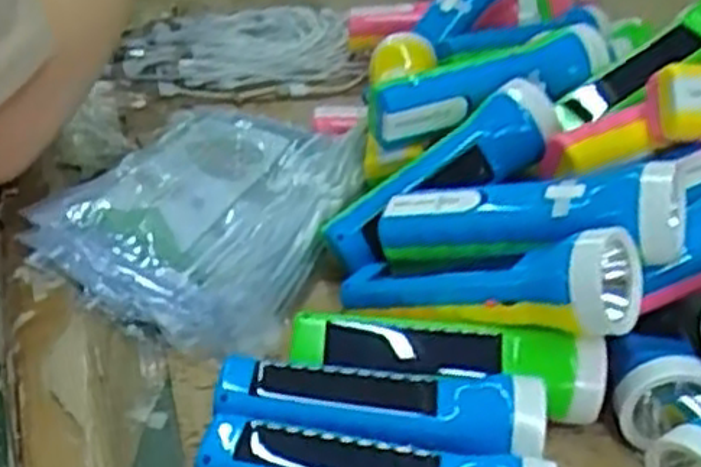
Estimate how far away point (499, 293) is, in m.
0.48
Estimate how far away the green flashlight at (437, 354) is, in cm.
48.2
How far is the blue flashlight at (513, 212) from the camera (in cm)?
51.6
